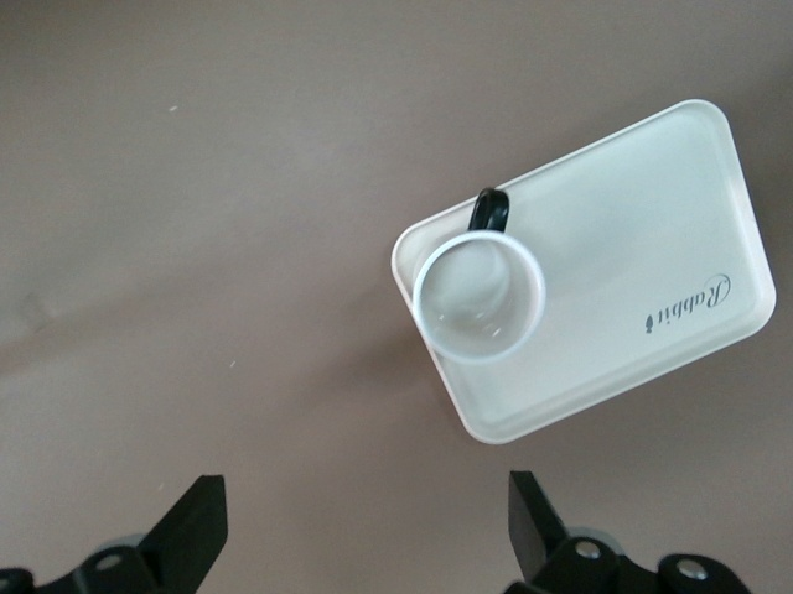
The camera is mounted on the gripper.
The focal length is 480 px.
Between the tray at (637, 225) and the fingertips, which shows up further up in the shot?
The tray at (637, 225).
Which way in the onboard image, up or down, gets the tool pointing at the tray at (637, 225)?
Up.
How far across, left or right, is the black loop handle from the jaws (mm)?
83 mm to the right.
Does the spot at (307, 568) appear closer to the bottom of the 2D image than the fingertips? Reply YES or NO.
YES.
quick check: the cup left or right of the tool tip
Right.
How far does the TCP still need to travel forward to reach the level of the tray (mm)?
272 mm.
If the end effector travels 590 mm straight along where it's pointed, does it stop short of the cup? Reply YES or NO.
NO.
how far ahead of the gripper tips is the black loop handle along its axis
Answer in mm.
234 mm.
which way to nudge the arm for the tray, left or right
Right.
